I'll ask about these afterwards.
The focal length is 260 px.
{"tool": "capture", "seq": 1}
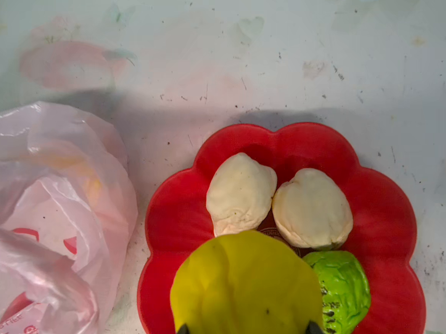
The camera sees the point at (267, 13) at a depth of 364 millimeters.
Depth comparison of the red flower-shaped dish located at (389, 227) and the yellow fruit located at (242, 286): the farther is the red flower-shaped dish.
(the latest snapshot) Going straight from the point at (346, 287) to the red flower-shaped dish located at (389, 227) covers 75 millimeters.
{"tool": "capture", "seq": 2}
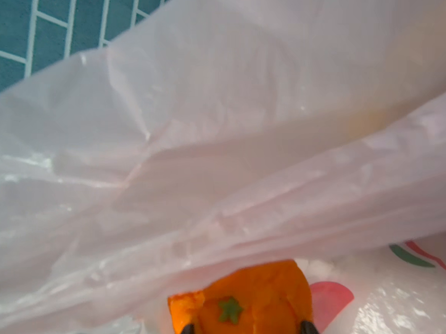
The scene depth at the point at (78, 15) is 421 millimeters.
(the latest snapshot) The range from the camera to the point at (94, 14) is 431 millimeters.
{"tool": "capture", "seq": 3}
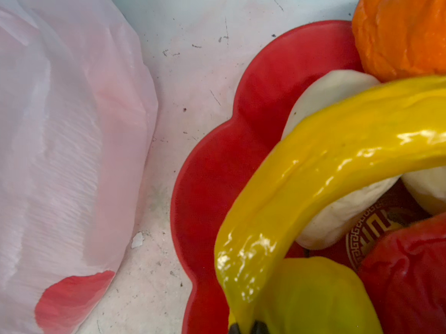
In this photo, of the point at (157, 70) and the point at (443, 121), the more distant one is the point at (157, 70).
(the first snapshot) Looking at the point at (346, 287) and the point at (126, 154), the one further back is the point at (126, 154).
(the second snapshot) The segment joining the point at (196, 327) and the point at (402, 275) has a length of 116 millimeters.
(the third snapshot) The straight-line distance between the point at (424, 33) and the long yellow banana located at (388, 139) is 47 millimeters.
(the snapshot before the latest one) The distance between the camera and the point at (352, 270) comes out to 149 millimeters.
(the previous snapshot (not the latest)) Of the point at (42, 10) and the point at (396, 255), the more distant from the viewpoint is the point at (42, 10).
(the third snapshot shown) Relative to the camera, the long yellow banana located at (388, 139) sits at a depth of 83 millimeters.
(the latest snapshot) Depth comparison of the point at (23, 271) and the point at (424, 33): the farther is the point at (23, 271).
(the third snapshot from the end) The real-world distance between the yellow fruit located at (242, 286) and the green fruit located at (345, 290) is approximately 147 millimeters.
